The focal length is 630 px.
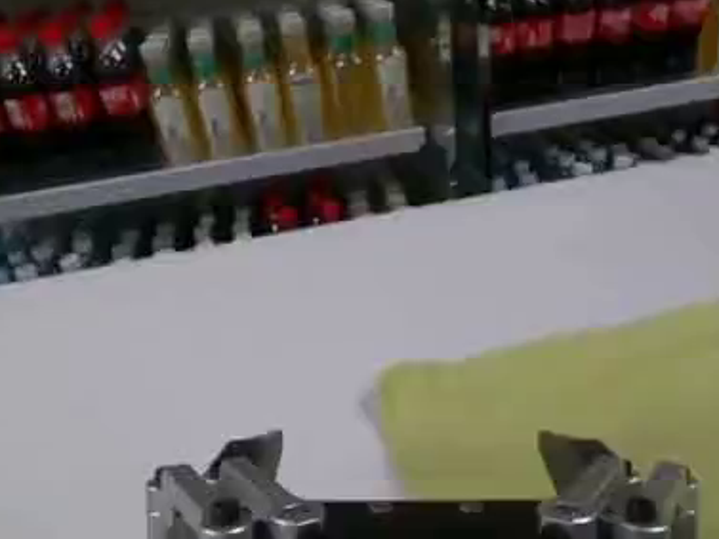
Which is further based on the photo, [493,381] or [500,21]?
[500,21]

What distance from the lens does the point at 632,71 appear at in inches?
44.17

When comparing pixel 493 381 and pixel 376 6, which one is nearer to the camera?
pixel 493 381

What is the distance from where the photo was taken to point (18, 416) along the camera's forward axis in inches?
14.73

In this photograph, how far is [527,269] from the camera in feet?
1.502

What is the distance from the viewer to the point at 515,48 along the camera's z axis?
1068mm

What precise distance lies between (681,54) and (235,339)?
1.059 m

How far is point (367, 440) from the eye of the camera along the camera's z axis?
319 millimetres

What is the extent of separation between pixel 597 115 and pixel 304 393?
3.085ft

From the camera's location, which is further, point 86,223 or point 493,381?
point 86,223

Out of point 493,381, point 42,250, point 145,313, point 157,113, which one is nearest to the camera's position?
point 493,381

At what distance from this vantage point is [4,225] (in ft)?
4.133

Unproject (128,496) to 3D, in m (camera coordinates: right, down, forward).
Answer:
(-0.112, 0.111, 0.305)

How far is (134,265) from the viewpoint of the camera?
1.806 feet

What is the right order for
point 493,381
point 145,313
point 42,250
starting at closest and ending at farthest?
point 493,381
point 145,313
point 42,250

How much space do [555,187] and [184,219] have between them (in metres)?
0.848

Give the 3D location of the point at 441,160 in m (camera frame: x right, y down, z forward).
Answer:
(0.136, -0.180, 1.049)

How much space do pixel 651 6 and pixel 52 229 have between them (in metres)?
1.156

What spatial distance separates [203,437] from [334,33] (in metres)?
0.844

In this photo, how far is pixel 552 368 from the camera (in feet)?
1.156

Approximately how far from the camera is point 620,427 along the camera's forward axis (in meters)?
0.303

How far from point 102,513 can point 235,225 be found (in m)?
0.919

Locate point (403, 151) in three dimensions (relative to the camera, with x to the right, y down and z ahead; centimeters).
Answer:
(7.5, -20.1, 108.2)
